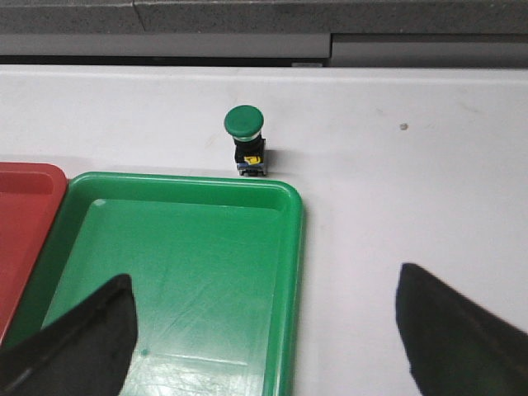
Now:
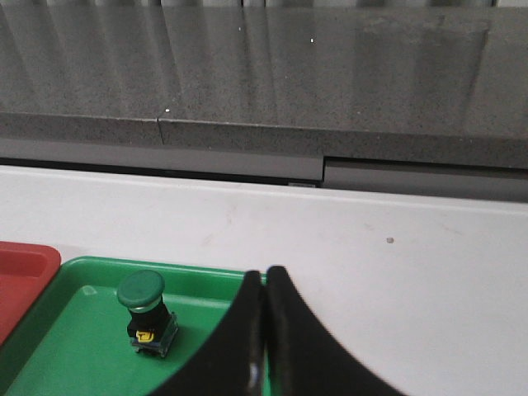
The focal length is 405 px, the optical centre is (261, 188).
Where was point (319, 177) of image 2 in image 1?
[326, 55]
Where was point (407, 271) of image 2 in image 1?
[419, 162]
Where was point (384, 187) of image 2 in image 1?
[398, 61]
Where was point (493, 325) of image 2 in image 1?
[503, 213]
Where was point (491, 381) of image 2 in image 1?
[495, 270]
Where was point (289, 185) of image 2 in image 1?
[293, 66]
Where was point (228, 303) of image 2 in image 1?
[240, 209]
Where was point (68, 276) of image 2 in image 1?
[78, 193]
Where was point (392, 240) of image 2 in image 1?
[406, 126]
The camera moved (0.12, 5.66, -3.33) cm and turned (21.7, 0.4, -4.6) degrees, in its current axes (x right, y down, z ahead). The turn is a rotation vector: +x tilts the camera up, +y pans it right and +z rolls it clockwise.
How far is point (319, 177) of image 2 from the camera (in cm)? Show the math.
Same point in image 1: (326, 55)
Lens distortion: small
Without the rotation = (326, 55) rotated by (-21.7, -0.4, 4.6) degrees = (324, 218)
Parallax in y = 218 - 177 = 41 px
Pixels from centre = 218 - 188 = 30 px
Depth = (focal length · move down - pixels from centre · move ahead) / parallax = (405 · 5.66 - 30 · (-3.33)) / 41 = (2292.3 - (-99.9)) / 41 = 2392.2 / 41 = 58.3 cm
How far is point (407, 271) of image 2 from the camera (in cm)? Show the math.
Same point in image 1: (419, 162)
Lens distortion: small
Without the rotation = (419, 162) rotated by (-21.7, -0.4, 4.6) degrees = (420, 333)
Parallax in y = 333 - 271 = 62 px
Pixels from centre = 333 - 188 = 145 px
Depth = (focal length · move down - pixels from centre · move ahead) / parallax = (405 · 5.66 - 145 · (-3.33)) / 62 = (2292.3 - (-482.85)) / 62 = 2775.15 / 62 = 44.8 cm
